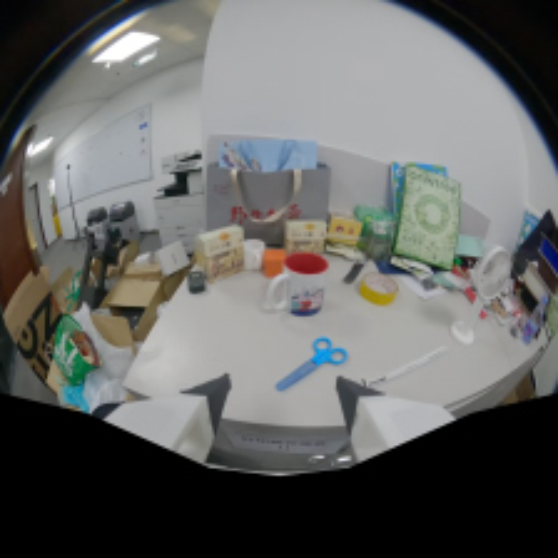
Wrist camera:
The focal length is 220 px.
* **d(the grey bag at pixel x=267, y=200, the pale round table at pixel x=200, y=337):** 0.352 m
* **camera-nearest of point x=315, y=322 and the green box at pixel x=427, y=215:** point x=315, y=322
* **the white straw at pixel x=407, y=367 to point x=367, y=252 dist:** 0.372 m
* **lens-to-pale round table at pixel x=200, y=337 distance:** 0.352 m
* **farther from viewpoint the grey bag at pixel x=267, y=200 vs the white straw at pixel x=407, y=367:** the grey bag
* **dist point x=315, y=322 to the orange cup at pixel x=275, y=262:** 0.173 m
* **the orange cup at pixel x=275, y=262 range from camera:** 0.492 m
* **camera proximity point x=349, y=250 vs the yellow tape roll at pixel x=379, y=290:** the yellow tape roll at pixel x=379, y=290
